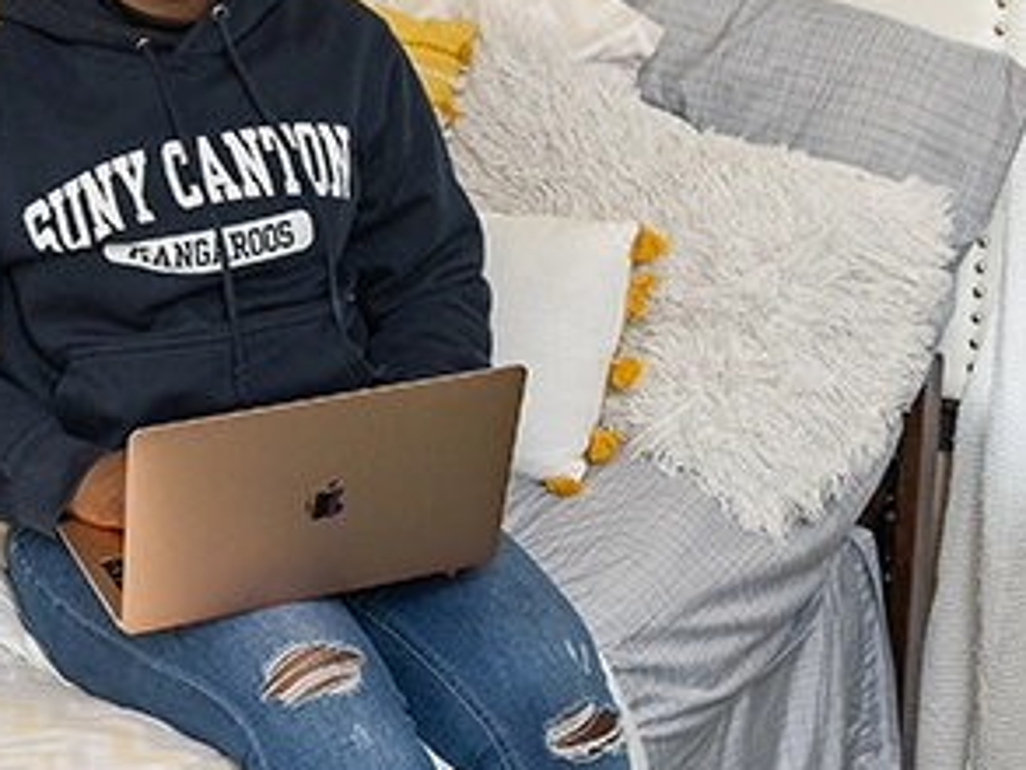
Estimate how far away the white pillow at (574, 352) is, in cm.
201.2
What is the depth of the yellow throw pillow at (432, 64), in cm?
216.4
